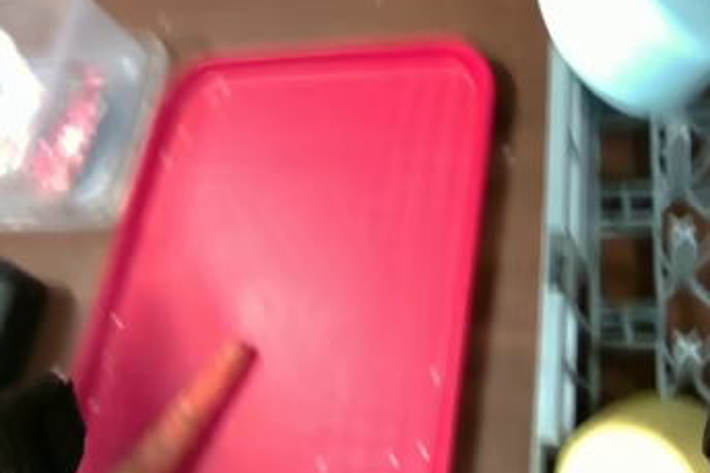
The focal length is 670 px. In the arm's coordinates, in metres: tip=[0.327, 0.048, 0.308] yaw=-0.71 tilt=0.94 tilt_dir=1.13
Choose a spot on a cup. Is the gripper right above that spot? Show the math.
Cup: at (632, 465)
Going straight down, the gripper lands at: (565, 467)
Error right in the image: about 0.026 m
Error up in the image: about 0.000 m
Image right, in the arm's axes = (cos(yaw), sin(yaw)) = (cos(-0.71), sin(-0.71)) = (0.758, -0.652)
Image up, in the arm's axes = (-sin(yaw), cos(yaw)) = (0.652, 0.758)
Move = error right * image right + error up * image up = 0.026 * (0.758, -0.652) + 0.000 * (0.652, 0.758) = (0.020, -0.017) m
Goal = tip + move = (0.327, 0.048) + (0.020, -0.017) = (0.347, 0.031) m
Distance to move = sqrt(0.020^2 + (-0.017)^2) = 0.026 m
Lined up (within 0.02 m)? 0.026 >= 0.02, so no
